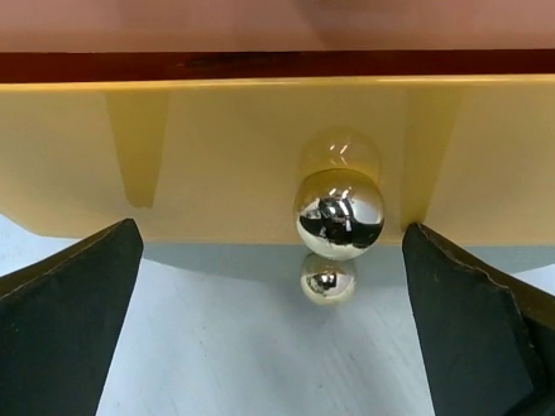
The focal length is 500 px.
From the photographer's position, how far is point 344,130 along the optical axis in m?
0.109

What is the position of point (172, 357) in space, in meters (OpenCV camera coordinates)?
(-0.051, 0.072, 0.245)

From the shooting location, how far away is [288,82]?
3.88 inches

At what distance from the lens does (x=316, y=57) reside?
0.100 meters

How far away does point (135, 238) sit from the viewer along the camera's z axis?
0.490 ft

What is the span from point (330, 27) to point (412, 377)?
0.609ft

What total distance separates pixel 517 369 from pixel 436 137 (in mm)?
52

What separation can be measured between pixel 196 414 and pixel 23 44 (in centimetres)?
18.4

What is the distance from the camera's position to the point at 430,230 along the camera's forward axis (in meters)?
0.138

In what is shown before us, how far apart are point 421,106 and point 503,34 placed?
21mm

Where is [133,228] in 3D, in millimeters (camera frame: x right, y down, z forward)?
(-42, 6, 147)

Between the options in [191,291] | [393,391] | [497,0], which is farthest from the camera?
[191,291]

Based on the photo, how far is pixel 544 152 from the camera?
11.1 cm

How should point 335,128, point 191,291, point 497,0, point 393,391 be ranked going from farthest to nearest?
1. point 191,291
2. point 393,391
3. point 335,128
4. point 497,0

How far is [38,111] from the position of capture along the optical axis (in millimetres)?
112

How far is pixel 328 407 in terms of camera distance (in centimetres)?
22.9

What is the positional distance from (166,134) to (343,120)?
4.1 centimetres

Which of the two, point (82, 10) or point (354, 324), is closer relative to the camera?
point (82, 10)

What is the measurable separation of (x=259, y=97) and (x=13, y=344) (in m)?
0.064

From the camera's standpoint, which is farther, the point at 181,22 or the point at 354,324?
the point at 354,324

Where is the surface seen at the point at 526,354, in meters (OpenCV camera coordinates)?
(0.038, 0.022, 0.075)

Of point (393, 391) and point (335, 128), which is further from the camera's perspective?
point (393, 391)

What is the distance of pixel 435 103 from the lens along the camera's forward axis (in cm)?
10.0
